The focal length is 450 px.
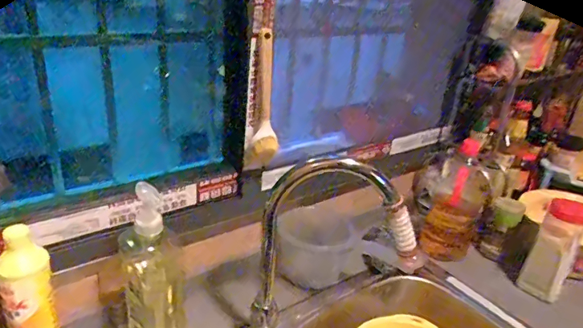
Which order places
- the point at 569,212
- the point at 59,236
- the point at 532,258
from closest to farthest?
the point at 59,236 → the point at 569,212 → the point at 532,258

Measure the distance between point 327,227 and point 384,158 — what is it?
0.222m

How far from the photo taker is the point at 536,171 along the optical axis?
0.971m

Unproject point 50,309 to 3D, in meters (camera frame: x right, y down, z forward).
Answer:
(-0.307, 0.185, 0.570)

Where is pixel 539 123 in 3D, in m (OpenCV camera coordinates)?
(0.445, -0.073, 0.801)

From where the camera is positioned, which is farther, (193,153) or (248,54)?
(193,153)

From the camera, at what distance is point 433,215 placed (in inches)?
34.82

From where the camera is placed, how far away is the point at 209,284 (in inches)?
32.37

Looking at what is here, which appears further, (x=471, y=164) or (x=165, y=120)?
(x=471, y=164)

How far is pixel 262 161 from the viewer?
758 mm

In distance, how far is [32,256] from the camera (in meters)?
0.546

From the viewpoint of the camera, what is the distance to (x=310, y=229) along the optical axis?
2.797 ft

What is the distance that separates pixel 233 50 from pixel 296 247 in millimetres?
391

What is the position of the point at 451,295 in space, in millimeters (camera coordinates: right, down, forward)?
(310, 254, 864)

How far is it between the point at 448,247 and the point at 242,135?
0.478m

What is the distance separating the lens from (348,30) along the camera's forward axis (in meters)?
0.684

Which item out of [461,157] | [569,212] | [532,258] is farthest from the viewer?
[461,157]

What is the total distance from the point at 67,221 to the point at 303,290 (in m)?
0.449

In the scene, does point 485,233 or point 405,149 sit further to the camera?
point 405,149

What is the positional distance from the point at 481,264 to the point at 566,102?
0.349 metres

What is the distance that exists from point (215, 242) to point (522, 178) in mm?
691

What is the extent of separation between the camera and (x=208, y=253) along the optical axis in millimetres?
819

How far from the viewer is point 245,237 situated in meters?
0.833
